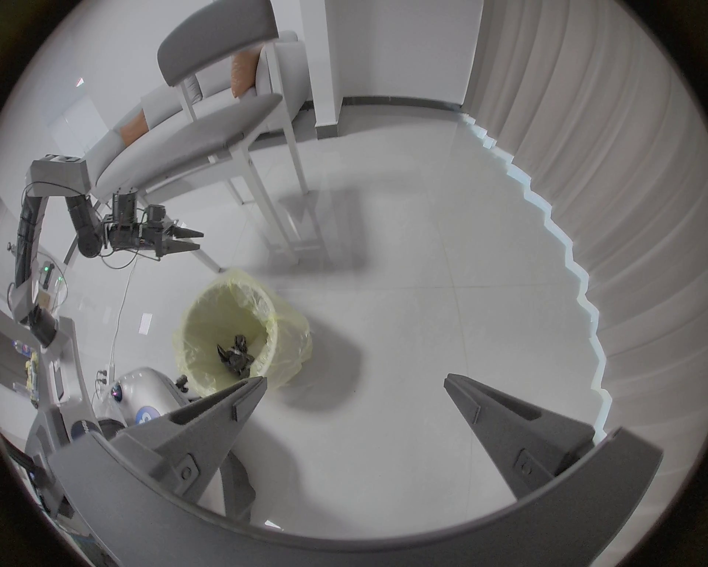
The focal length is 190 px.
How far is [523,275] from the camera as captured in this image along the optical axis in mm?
562

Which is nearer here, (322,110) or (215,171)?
(215,171)

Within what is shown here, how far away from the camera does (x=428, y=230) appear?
2.181ft

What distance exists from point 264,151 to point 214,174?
1.05 m

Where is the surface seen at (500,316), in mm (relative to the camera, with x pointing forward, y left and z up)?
(509, -468, -102)

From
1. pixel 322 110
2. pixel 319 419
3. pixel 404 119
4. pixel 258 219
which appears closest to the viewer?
pixel 319 419

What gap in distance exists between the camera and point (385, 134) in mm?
1034

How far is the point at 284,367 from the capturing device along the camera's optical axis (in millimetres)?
309

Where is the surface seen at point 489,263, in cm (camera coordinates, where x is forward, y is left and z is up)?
(58.9, -48.8, 7.2)

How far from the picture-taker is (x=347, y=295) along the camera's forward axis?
1.885 ft

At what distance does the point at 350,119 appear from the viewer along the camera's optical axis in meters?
1.19

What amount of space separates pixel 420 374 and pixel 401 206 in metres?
0.61

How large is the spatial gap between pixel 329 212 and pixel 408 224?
1.028ft

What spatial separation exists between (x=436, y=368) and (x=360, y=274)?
0.36m

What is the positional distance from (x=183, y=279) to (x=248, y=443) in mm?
682

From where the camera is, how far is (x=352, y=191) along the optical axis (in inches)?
30.81

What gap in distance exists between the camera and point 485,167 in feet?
2.81

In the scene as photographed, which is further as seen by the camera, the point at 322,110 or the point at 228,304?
the point at 322,110

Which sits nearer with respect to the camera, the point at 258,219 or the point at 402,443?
the point at 402,443

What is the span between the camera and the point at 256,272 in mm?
636

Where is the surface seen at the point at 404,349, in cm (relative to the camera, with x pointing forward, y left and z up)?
(49.8, -14.1, -17.8)

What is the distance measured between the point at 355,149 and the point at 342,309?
36.48 inches

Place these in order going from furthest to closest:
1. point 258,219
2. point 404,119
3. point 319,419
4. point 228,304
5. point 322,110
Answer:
point 404,119 → point 322,110 → point 258,219 → point 319,419 → point 228,304
